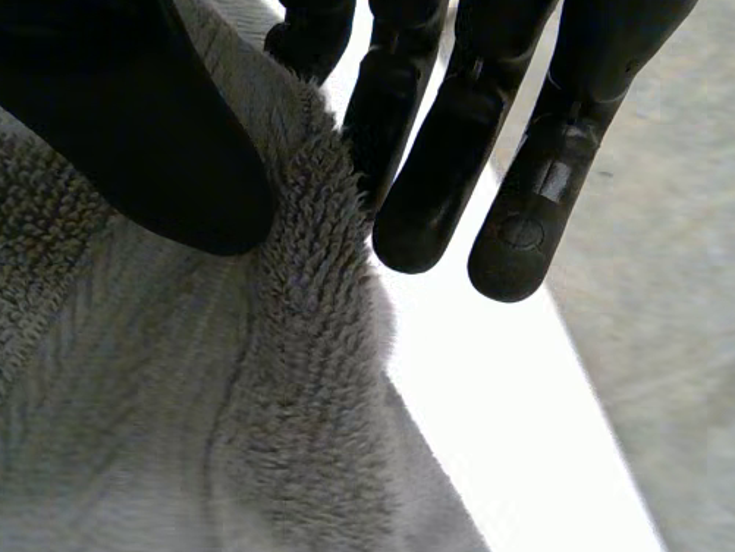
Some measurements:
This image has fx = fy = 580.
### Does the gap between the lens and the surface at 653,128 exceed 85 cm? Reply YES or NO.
NO.

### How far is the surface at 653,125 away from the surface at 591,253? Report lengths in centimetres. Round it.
14 cm.

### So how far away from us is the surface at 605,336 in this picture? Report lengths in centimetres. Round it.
55 cm.

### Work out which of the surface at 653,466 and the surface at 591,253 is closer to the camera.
The surface at 653,466.

